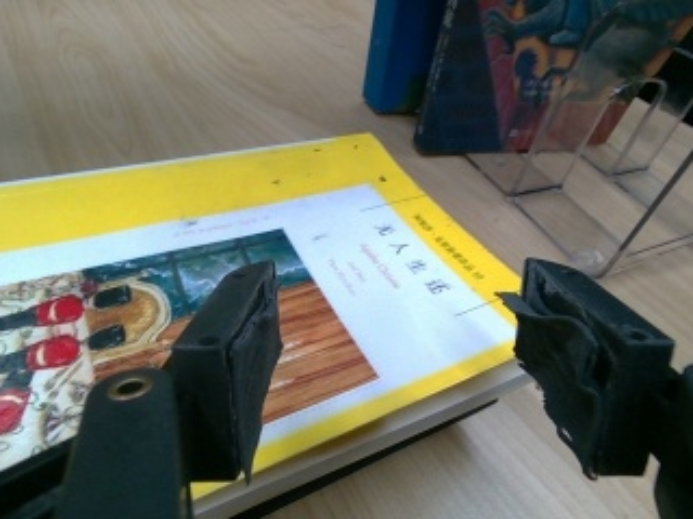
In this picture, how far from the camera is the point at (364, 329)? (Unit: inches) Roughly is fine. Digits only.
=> 6
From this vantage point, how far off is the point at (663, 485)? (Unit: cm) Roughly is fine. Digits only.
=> 7
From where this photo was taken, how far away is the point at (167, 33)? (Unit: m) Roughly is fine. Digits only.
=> 0.42
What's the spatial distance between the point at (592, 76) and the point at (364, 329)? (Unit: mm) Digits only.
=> 214
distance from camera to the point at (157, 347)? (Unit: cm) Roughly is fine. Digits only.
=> 15
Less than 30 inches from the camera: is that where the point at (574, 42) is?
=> yes
